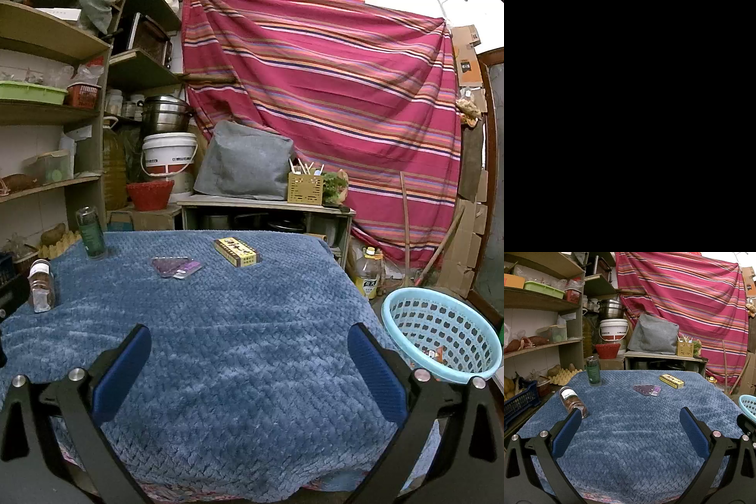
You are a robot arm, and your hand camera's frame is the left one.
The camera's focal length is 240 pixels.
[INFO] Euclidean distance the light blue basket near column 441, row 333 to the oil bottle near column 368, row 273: 87.0 cm
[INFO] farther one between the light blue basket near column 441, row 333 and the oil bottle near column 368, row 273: the oil bottle
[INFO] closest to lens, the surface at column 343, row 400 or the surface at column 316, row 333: the surface at column 343, row 400
